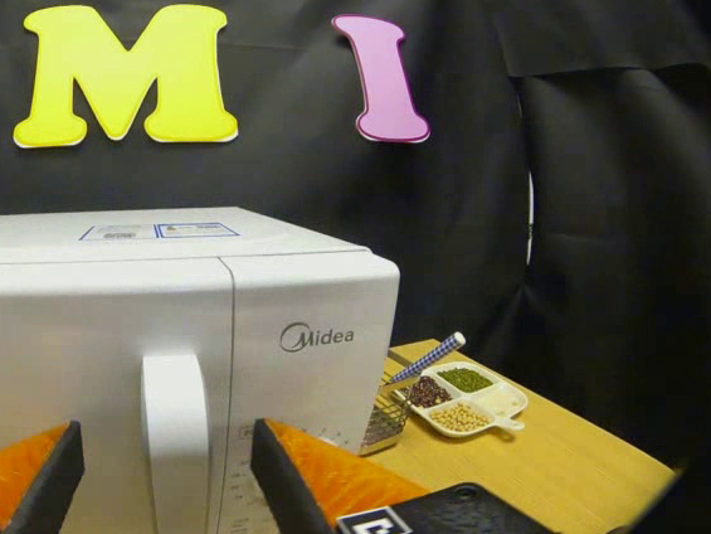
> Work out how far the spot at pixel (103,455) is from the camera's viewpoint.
11.3 centimetres
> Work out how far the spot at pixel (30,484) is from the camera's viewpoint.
6.3 centimetres
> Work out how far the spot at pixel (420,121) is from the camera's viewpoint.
76.4 centimetres
